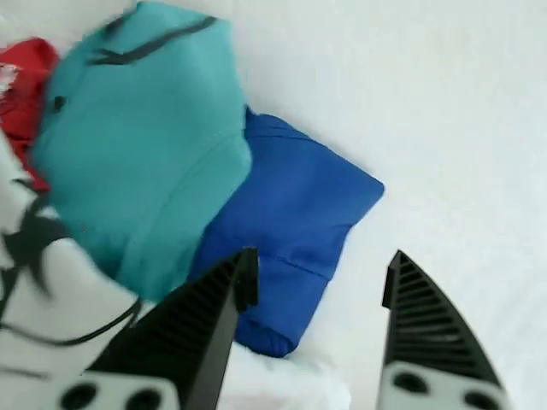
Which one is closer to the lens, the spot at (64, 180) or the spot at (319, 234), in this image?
the spot at (64, 180)
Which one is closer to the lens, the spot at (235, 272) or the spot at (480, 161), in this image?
the spot at (235, 272)
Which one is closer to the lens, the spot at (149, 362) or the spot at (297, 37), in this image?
the spot at (149, 362)
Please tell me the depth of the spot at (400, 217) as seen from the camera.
20.7 cm
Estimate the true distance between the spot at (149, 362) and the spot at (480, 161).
18.4 cm
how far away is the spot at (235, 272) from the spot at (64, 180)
8.8 cm
